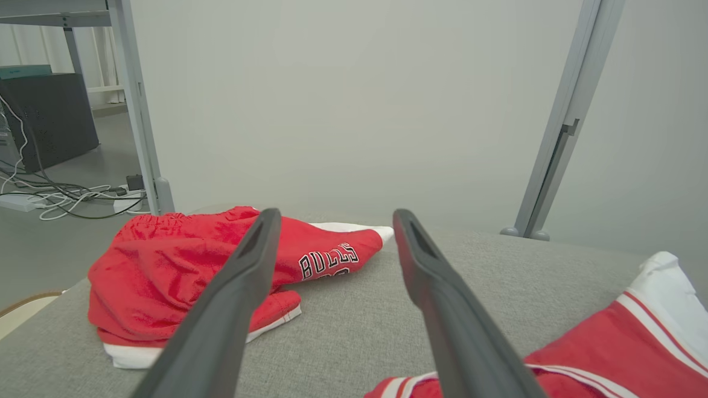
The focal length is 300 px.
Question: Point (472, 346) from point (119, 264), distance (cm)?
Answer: 28.3

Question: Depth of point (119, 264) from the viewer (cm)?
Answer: 23.7

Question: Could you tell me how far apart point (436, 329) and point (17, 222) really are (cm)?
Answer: 158.1

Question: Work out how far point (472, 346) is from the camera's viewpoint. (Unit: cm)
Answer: 6.2

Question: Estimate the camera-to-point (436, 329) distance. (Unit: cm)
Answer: 7.1

